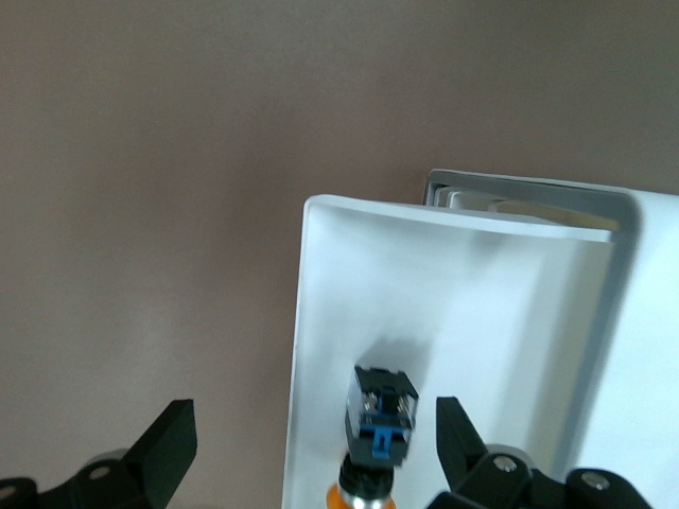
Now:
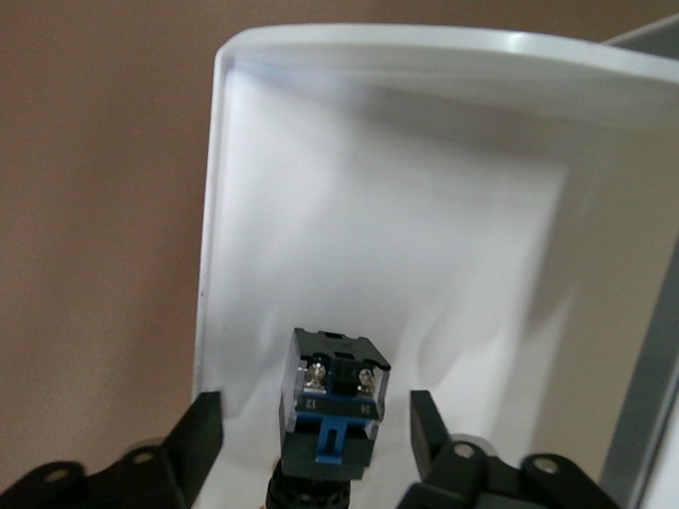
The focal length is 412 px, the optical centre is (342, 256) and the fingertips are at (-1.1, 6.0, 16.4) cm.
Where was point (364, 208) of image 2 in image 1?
[401, 286]
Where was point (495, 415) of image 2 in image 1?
[499, 417]
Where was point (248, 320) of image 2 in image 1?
[324, 362]
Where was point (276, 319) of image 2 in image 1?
[342, 360]
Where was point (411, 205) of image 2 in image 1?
[433, 282]
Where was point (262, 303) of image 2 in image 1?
[333, 350]
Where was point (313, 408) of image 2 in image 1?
[370, 422]
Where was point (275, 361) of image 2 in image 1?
[341, 386]
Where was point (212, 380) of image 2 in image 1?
[302, 399]
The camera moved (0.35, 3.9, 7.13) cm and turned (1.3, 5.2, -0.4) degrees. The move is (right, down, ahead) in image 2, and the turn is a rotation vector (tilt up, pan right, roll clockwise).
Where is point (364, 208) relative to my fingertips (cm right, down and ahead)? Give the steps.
Same point in image 1: (401, 286)
Lens distortion: small
With the camera's turn undone = (401, 286) rotated by (-1.3, -5.2, 0.4) degrees = (363, 295)
Parallax in y = 295 - 208 = 87 px
Pixels from centre = 295 - 256 = 39 px
Depth = (focal length * move down - pixels from centre * move ahead) / parallax = (412 * 3.9 - 39 * 7.13) / 87 = (1606.8 - 278.07) / 87 = 1328.73 / 87 = 15.3 cm
Right of the camera = (x - centre x) * depth / focal length = (364 - 342) * 15.3 / 412 = 0.8 cm
Down from the camera = (y - centre y) * depth / focal length = (208 - 256) * 15.3 / 412 = -1.8 cm
Offset = (right, down, depth) - fingertips = (0.8, -1.8, 15.3) - (-1.1, 6.0, 16.4) = (1.9, -7.8, -1.1) cm
Between the fingers? no
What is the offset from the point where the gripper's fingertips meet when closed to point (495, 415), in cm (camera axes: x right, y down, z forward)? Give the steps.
Same point in image 1: (499, 417)
Lens distortion: small
With the camera's turn undone = (499, 417) rotated by (-1.3, -5.2, 0.4) degrees = (458, 424)
Parallax in x = 458 - 495 = -37 px
Pixels from centre = 458 - 342 = 116 px
Depth = (focal length * move right - pixels from centre * move ahead) / parallax = (412 * 0.35 - 116 * 7.13) / (-37) = (144.2 - 827.08) / (-37) = -682.88 / (-37) = 18.5 cm
Right of the camera = (x - centre x) * depth / focal length = (495 - 342) * 18.5 / 412 = 6.9 cm
Down from the camera = (y - centre y) * depth / focal length = (415 - 256) * 18.5 / 412 = 7.1 cm
Offset = (right, down, depth) - fingertips = (6.9, 7.1, 18.5) - (-1.1, 6.0, 16.4) = (8.0, 1.1, 2.1) cm
Between the fingers? no
